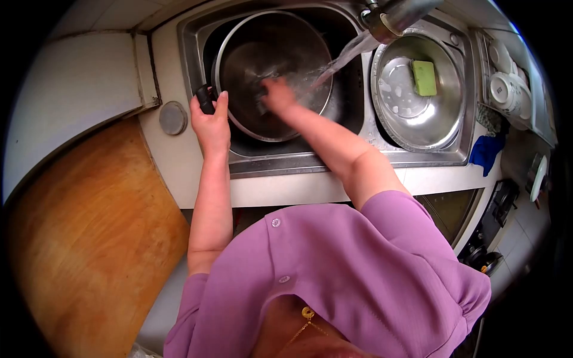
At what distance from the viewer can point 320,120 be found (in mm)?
338

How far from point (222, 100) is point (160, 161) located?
0.286 m

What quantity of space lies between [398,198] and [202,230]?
0.327m

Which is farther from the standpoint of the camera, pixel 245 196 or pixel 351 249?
pixel 245 196

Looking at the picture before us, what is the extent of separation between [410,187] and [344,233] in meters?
0.357

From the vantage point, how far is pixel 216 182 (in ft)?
1.022

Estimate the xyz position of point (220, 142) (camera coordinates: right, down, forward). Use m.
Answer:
(-0.106, -0.079, 0.291)

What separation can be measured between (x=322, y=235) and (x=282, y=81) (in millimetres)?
383

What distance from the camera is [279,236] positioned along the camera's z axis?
26.3 cm

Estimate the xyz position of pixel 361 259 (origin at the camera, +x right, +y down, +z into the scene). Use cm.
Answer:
(7.5, 6.8, 15.6)

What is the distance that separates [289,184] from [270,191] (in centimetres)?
5.0

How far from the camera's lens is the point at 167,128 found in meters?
0.356

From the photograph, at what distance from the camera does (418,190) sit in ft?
1.366

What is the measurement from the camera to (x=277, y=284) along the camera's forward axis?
0.681 ft

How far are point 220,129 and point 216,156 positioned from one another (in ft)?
0.156

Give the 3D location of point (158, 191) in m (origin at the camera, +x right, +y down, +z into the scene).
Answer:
(-0.358, 0.007, 0.437)

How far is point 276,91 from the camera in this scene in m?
0.392

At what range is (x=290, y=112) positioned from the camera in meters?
0.378

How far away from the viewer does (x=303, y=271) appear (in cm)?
21.5
